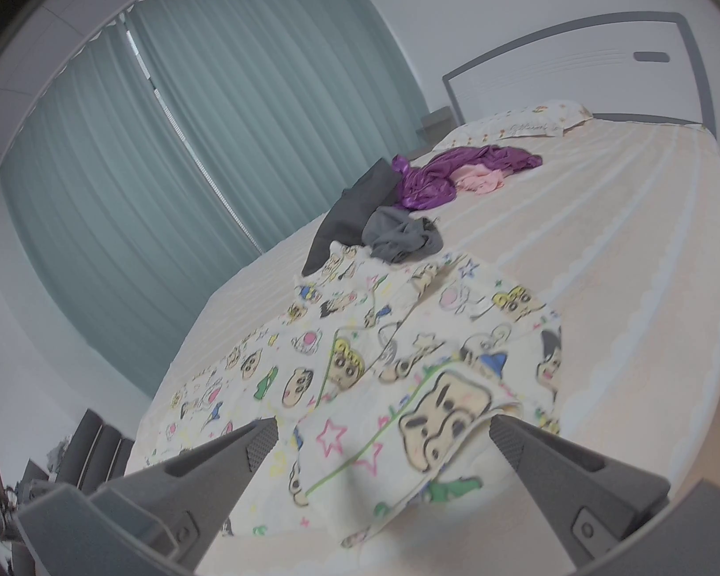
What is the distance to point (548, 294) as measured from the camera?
163mm

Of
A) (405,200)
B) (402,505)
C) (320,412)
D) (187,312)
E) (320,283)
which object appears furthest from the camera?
(187,312)

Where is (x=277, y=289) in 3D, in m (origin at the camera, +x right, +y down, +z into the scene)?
(-0.215, 0.002, 0.577)

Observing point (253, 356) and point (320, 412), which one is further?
point (253, 356)

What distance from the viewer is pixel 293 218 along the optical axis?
152.5 centimetres

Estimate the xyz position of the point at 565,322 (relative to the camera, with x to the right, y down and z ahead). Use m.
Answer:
(0.159, 0.024, 0.135)

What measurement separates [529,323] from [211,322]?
0.883 m

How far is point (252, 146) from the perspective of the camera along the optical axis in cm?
128.1

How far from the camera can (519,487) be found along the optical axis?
7.6 centimetres

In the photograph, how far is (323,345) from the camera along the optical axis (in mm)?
272

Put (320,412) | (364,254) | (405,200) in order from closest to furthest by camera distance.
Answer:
(320,412), (364,254), (405,200)

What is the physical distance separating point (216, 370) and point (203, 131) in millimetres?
1545

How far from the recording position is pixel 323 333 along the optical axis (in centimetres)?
29.1

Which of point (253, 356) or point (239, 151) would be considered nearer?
point (253, 356)

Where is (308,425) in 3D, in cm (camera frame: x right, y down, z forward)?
(-3.9, 10.0, 14.9)

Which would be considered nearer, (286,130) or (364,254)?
(364,254)

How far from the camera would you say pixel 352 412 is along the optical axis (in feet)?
0.452

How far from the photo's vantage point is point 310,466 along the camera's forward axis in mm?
123

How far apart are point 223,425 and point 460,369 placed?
0.982 feet

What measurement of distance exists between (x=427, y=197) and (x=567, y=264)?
1.300 ft

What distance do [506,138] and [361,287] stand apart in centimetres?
96.1

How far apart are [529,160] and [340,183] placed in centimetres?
133.8

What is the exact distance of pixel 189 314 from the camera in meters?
1.515
